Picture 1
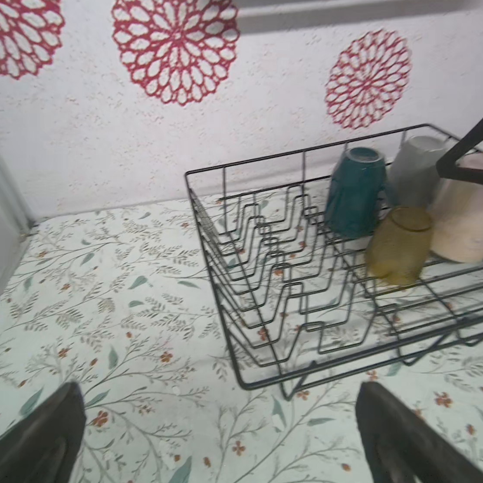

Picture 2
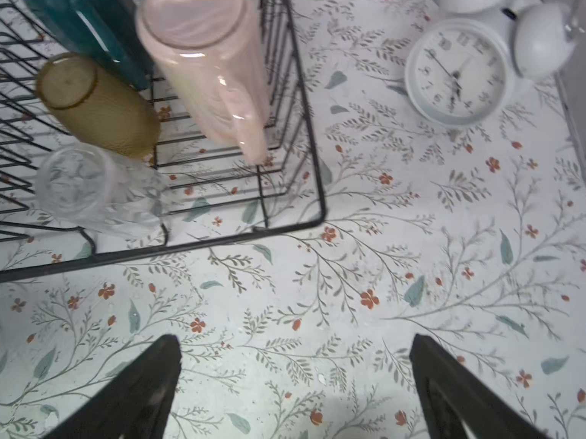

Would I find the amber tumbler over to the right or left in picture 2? Left.
